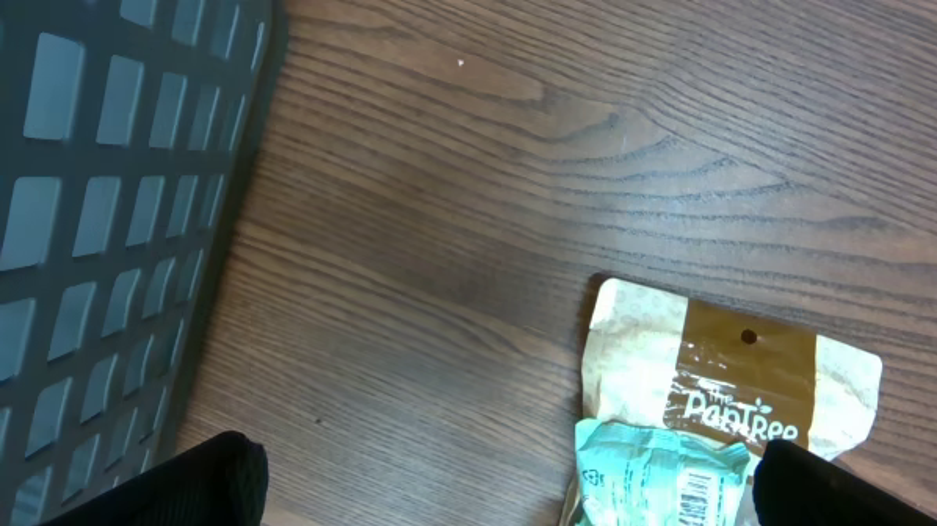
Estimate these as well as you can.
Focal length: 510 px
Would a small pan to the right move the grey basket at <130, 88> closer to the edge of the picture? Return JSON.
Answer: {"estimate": "yes"}
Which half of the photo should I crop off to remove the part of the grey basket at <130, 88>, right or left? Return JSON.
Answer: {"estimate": "left"}
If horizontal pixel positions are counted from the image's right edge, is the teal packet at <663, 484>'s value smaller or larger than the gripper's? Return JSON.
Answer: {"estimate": "smaller"}
